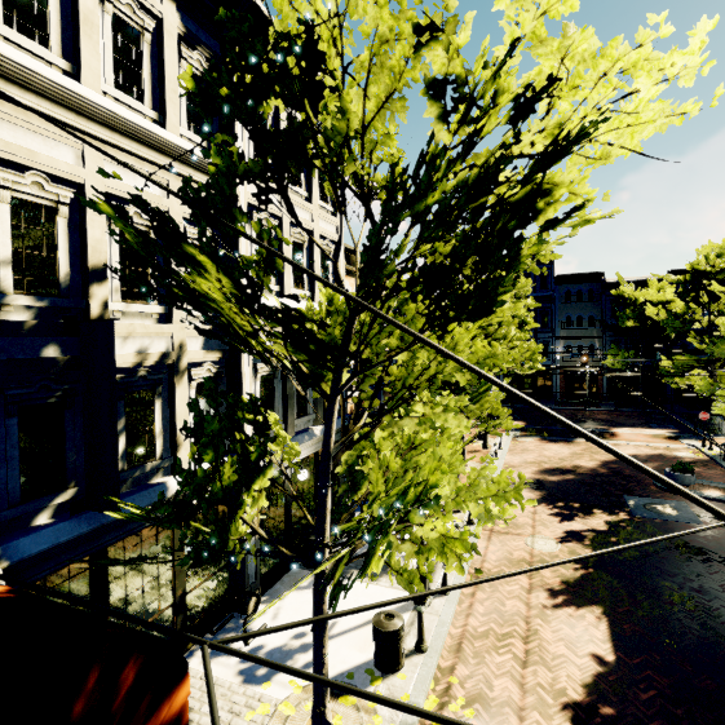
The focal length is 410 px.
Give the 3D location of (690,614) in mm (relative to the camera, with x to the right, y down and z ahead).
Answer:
(7583, 5790, 9444)

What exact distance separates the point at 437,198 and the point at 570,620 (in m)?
9.95

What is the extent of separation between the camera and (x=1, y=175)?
5834 millimetres

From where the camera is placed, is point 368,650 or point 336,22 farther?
point 368,650

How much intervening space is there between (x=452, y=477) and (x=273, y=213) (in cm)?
806

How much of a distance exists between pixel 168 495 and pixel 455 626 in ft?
22.5

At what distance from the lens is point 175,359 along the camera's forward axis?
27.6 ft

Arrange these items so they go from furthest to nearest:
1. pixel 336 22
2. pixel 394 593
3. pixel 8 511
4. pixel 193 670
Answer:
1. pixel 394 593
2. pixel 193 670
3. pixel 8 511
4. pixel 336 22

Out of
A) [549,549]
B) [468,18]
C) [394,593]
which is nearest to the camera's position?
[468,18]

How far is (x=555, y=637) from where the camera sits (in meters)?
8.97

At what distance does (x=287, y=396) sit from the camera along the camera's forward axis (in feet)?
37.5

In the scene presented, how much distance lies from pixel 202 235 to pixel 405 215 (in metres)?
3.10

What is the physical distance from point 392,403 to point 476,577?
7.14 metres

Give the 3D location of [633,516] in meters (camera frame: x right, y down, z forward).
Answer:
(9.66, 5.43, 14.49)

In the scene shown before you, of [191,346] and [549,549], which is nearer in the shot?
[191,346]

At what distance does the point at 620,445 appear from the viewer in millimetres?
23649

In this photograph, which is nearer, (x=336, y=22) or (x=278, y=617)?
(x=336, y=22)

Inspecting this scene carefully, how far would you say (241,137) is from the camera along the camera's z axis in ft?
31.6

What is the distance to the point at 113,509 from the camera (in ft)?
21.1

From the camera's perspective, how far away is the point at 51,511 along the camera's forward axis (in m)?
6.64

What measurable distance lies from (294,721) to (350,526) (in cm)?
474

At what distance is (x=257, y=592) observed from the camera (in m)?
10.4

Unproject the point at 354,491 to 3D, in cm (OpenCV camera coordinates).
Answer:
(-13, 240, 787)
